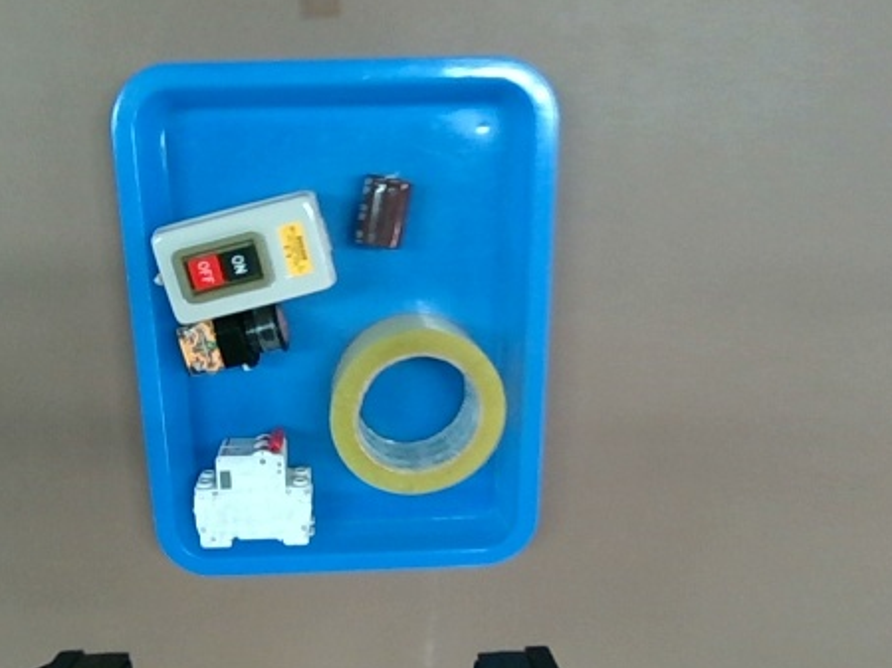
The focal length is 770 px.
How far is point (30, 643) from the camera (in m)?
0.584
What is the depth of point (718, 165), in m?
0.494
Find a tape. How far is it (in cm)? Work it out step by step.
Position in the image: (357, 415)
Opposite edges: (330, 404), (506, 404)
Apparent span = 506 − 330 = 176 px
Physical span ≈ 11.2 cm
Depth = focal length × physical span ÷ apparent span = 770 × 11.2 ÷ 176 = 49.0 cm
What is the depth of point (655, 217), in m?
0.502
